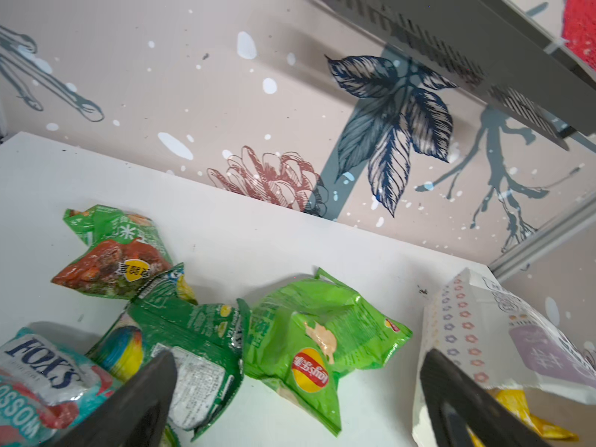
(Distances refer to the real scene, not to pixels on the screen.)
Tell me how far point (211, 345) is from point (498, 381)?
11.24 inches

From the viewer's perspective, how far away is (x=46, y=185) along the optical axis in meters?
0.354

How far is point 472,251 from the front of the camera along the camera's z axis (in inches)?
29.12

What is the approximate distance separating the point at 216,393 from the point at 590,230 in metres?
0.893

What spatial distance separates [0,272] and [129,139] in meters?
0.254

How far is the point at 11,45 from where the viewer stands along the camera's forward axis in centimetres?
33.8

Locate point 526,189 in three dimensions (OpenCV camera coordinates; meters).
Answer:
(0.548, -0.077, 0.603)

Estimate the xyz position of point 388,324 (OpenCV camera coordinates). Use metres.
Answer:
(0.123, 0.129, 0.345)

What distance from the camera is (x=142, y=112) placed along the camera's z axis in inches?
16.20

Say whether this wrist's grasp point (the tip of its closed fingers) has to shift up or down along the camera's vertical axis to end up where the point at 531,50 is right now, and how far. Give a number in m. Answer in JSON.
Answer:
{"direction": "up", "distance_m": 0.211}

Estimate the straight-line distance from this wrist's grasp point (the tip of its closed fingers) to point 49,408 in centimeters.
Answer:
20.7

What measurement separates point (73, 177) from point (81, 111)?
0.345ft

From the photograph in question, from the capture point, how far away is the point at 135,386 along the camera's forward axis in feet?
0.248

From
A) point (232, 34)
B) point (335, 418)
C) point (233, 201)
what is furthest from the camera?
point (233, 201)

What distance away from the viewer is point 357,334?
1.074ft

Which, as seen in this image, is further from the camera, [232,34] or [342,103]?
[342,103]

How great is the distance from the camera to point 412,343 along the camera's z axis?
17.58 inches

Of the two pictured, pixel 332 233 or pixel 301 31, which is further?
pixel 332 233

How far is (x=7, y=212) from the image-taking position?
0.308 metres

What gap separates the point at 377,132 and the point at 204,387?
46.2cm

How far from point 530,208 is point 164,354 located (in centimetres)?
85.3

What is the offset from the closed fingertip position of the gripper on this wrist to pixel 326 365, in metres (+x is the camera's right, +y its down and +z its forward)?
(0.030, 0.092, 0.172)

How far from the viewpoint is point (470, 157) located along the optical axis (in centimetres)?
53.6

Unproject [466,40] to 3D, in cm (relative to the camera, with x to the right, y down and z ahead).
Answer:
(16.7, -16.9, 24.6)

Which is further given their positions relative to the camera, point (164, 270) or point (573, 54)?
point (573, 54)

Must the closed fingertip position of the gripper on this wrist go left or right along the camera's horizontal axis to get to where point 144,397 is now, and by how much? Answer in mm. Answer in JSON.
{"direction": "left", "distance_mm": 47}

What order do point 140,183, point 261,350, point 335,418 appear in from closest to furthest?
point 335,418 → point 261,350 → point 140,183
